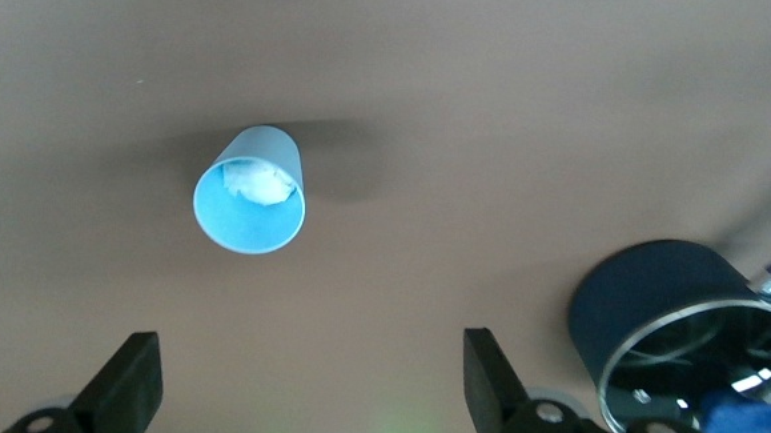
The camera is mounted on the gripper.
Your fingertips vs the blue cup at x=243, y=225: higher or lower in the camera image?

lower

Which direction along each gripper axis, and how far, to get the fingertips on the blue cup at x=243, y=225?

left: 6.8 centimeters; down: 2.6 centimeters; forward: 23.0 centimeters

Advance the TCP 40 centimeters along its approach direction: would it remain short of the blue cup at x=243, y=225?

no

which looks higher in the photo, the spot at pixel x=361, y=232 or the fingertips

the spot at pixel x=361, y=232

